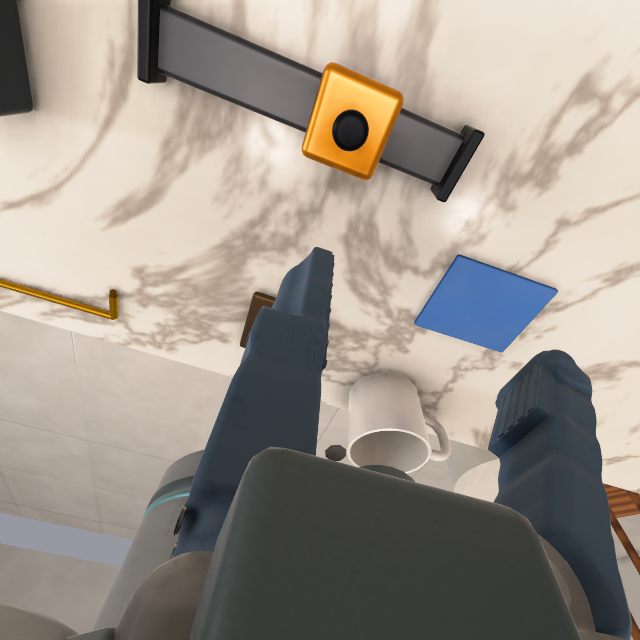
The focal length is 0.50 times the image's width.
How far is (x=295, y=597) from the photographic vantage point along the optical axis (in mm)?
23

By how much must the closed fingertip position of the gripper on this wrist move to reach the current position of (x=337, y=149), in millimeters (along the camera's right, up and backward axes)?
(9, 86, -50)

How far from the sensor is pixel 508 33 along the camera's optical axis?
20.0 centimetres

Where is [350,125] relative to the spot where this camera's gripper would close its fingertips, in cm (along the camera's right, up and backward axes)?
(1.4, 8.7, -2.7)

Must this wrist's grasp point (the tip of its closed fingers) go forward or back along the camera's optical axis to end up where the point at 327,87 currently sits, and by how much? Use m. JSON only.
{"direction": "forward", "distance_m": 0.032}

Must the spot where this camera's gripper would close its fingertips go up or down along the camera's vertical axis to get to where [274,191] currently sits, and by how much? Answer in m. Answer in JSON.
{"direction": "up", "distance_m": 0.086}

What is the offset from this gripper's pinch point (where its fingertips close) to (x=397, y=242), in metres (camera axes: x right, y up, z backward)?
(0.064, 0.050, -0.134)

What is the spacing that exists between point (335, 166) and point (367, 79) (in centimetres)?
4.7

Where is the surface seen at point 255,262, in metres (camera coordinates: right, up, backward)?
(-0.059, 0.053, -0.305)

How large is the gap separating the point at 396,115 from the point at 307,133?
5.2 cm

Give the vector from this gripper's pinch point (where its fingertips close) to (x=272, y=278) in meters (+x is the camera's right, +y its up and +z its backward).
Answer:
(-0.047, 0.023, -0.164)

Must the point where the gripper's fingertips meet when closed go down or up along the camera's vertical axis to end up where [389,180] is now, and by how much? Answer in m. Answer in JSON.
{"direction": "up", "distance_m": 0.091}

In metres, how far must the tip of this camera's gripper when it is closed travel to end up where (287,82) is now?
0.148

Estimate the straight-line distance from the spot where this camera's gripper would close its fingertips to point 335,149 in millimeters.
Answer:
100

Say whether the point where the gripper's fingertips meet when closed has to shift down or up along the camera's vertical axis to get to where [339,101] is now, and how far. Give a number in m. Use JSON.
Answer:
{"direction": "up", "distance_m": 0.106}

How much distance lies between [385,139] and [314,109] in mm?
44

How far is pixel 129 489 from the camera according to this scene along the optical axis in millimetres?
2231

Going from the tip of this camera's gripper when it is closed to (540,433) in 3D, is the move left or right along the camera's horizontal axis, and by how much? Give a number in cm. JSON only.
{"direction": "right", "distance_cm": 6.8}

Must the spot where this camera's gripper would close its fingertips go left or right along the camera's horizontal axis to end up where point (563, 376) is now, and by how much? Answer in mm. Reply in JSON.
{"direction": "right", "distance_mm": 89}

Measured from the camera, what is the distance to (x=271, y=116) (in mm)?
222
